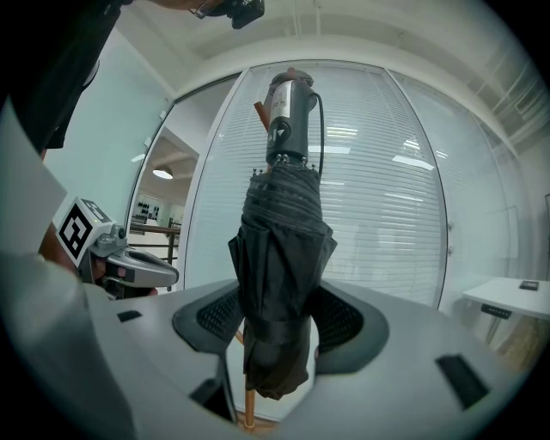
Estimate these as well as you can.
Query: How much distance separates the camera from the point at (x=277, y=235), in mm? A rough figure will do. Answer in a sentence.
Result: As far as I can tell, the point at (x=277, y=235) is 76mm from the camera.
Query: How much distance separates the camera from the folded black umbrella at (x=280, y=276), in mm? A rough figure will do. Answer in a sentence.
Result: As far as I can tell, the folded black umbrella at (x=280, y=276) is 80mm from the camera.
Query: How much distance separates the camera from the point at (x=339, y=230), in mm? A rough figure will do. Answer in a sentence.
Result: As far as I can tell, the point at (x=339, y=230) is 385mm from the camera.
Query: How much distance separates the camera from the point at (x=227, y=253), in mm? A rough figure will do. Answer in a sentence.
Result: As far as I can tell, the point at (x=227, y=253) is 458mm from the camera.
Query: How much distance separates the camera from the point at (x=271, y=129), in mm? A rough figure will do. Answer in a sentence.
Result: As far as I can tell, the point at (x=271, y=129) is 100mm from the camera.
